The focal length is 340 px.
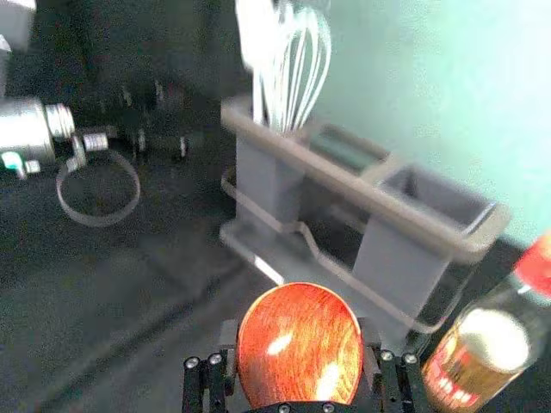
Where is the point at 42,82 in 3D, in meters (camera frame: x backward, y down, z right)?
(-0.662, -0.247, -0.458)

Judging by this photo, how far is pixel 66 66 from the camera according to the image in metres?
0.677

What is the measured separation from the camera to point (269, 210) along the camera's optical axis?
0.326 m

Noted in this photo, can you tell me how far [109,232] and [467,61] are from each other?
26.85 inches

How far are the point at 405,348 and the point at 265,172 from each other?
0.197 metres

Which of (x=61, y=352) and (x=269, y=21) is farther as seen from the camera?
(x=61, y=352)

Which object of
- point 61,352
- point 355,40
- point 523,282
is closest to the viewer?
point 523,282

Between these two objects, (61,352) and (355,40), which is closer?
(61,352)

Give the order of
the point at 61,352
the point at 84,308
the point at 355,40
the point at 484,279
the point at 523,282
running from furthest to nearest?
the point at 355,40
the point at 484,279
the point at 84,308
the point at 61,352
the point at 523,282

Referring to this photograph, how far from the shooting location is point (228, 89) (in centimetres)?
92.9

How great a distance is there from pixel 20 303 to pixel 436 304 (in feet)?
1.356

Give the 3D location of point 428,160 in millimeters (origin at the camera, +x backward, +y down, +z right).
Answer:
(-774, -108, 352)

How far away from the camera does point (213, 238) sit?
40.1cm

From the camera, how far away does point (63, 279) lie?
33.9 cm

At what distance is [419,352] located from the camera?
302mm

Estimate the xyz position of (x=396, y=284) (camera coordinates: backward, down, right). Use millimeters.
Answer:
(-249, 57, 90)

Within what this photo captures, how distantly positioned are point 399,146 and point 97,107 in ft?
2.165

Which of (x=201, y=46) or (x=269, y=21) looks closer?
(x=269, y=21)

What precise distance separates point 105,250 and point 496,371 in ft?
1.211

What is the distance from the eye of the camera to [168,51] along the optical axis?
0.783 meters

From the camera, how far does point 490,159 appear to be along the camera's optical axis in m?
0.686

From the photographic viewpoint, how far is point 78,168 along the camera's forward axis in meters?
0.482

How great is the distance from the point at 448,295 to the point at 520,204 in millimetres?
455
